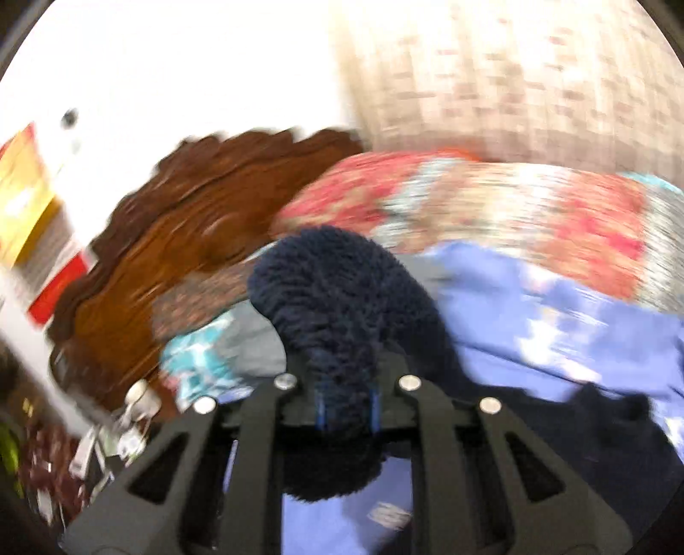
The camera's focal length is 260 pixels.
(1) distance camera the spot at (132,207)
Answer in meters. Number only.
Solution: 0.657
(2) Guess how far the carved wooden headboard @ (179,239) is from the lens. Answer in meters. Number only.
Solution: 0.799
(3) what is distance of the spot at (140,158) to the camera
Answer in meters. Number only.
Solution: 0.643
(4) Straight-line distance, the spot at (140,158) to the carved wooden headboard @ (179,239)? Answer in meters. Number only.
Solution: 0.344
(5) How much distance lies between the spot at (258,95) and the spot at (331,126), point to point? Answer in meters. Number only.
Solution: 0.441
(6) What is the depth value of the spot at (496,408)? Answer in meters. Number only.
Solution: 0.060
